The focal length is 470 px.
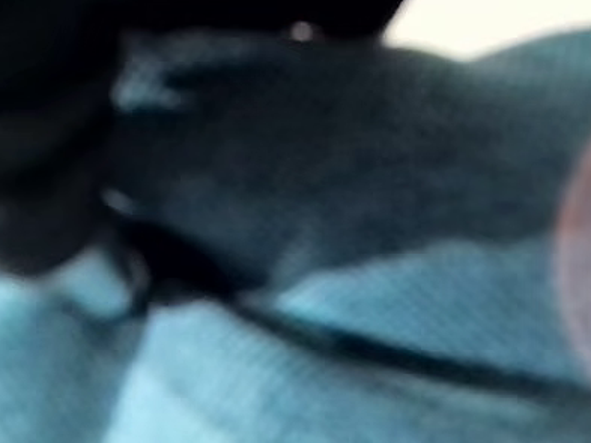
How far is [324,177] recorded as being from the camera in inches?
3.62

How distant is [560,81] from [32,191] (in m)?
0.100

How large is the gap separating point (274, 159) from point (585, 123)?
61mm

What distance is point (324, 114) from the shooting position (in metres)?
0.095

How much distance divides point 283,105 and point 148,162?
2.8cm

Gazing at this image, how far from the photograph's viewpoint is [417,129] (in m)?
0.097

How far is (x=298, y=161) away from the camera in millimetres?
92

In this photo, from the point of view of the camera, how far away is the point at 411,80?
0.098 metres

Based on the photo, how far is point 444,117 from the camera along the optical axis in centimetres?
9.9

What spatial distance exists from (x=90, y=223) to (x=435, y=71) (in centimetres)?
7.0

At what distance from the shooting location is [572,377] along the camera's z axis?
0.090 meters

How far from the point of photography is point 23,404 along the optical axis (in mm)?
78

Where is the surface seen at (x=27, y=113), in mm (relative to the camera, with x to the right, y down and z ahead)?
(-31, -13, 53)

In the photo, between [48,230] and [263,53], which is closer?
[48,230]

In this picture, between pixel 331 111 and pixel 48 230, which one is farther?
pixel 331 111

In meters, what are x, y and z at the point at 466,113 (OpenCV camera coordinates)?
(0.031, -0.020, 0.099)

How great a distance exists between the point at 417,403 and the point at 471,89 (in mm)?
59

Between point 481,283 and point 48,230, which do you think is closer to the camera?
point 48,230

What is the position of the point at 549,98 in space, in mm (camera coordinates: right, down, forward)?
(48, -23, 104)

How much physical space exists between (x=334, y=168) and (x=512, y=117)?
0.117 ft

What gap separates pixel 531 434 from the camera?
0.278ft
